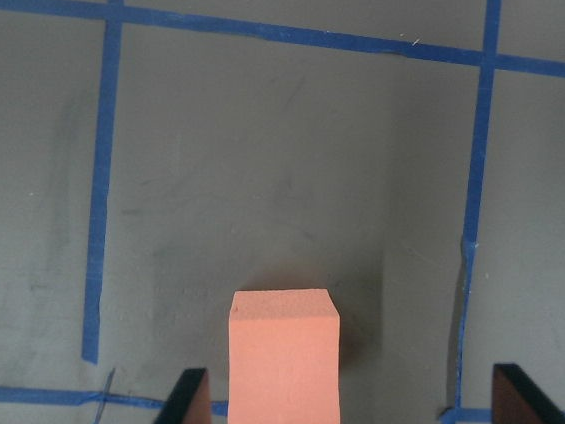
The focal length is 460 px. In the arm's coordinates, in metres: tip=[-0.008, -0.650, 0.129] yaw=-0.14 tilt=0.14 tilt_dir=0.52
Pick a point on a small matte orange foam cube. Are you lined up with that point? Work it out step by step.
Small matte orange foam cube: pixel (285, 364)
Going straight down, the gripper lands at: (320, 316)
Error right in the picture ≈ -0.019 m
Error up in the picture ≈ -0.024 m
Picture right, in the arm's axes = (cos(yaw), sin(yaw)) = (cos(-0.14), sin(-0.14)) = (0.990, -0.140)
Picture up, in the arm's axes = (-sin(yaw), cos(yaw)) = (0.140, 0.990)
Move = error right × picture right + error up × picture up = -0.019 × (0.990, -0.140) + (-0.024) × (0.140, 0.990) = (-0.022, -0.021) m
New position = tip + move = (-0.008, -0.650) + (-0.022, -0.021) = (-0.030, -0.671) m
Distance to move = √((-0.022)² + (-0.021)²) = 0.030 m
Lined up (within 0.02 m)? 0.030 ≥ 0.02, so no
